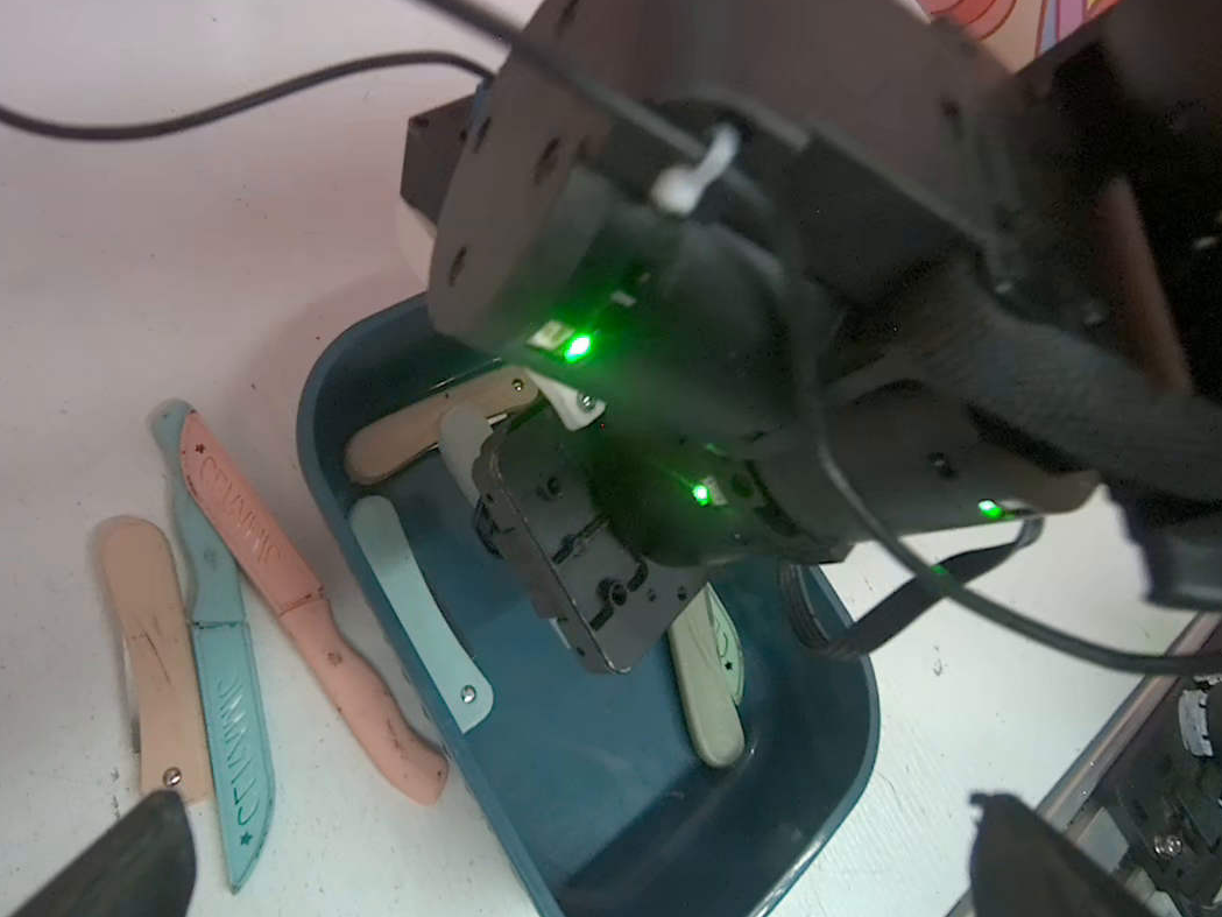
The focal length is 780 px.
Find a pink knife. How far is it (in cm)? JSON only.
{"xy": [408, 762], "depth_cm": 29.2}
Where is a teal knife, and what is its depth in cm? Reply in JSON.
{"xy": [213, 616], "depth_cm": 28.7}
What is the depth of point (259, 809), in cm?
27.1
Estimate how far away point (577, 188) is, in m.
0.09
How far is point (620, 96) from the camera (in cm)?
8.9
